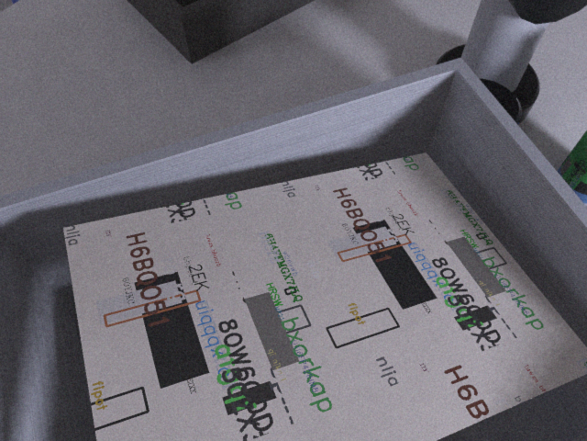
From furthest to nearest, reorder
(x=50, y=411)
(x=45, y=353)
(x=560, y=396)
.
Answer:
(x=560, y=396) → (x=45, y=353) → (x=50, y=411)

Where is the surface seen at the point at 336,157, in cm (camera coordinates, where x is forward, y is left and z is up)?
(45.2, -3.9, 5.7)

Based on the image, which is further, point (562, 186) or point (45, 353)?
point (45, 353)

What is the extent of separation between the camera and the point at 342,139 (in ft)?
1.42

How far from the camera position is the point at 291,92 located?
25.09 inches

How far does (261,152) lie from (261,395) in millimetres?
198

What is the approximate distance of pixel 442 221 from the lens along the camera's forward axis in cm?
38.5

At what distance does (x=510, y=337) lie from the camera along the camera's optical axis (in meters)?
0.32

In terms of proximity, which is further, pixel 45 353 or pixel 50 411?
pixel 45 353

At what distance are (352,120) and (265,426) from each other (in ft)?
0.83

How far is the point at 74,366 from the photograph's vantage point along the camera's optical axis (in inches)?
17.04

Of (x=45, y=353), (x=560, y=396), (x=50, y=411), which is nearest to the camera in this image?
(x=50, y=411)

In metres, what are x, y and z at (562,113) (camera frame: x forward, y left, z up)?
(0.616, -0.332, 0.132)

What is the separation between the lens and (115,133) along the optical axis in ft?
1.98

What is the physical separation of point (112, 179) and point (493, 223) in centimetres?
31.7

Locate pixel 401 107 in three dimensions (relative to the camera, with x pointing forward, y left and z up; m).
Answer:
(0.428, -0.092, 0.096)

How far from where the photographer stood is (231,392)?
0.913 feet

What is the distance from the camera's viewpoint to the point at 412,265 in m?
0.35

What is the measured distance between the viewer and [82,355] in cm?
46.1

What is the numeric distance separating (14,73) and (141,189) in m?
0.41

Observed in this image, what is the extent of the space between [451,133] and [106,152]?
38.7cm

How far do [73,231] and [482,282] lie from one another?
28.4 cm
